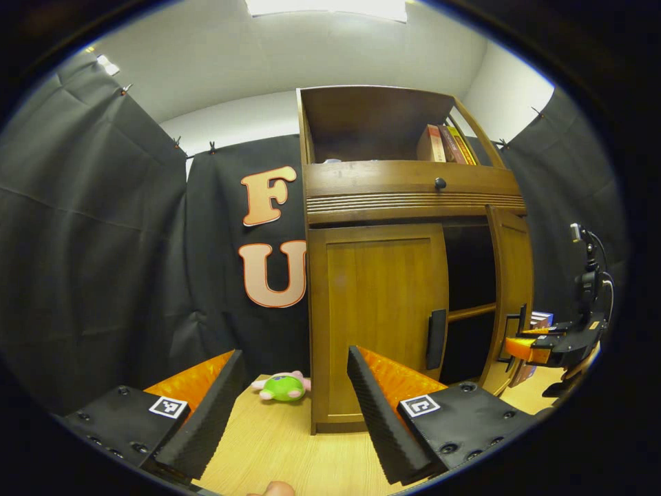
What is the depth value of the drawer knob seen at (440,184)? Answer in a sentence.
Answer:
The drawer knob seen at (440,184) is at a depth of 41.4 cm.
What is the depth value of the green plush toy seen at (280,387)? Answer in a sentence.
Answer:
The green plush toy seen at (280,387) is at a depth of 59.1 cm.
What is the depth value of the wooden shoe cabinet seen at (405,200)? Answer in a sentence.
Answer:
The wooden shoe cabinet seen at (405,200) is at a depth of 43.0 cm.
